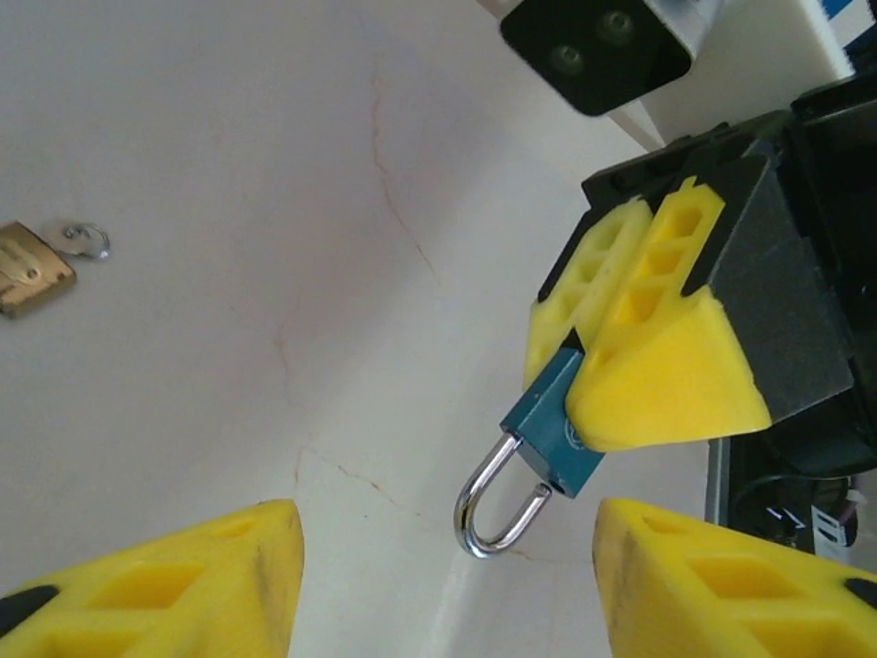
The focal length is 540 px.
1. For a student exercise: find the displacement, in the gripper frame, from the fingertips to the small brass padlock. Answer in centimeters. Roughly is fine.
Left by 15 centimetres / up by 1 centimetre / forward by 11 centimetres.
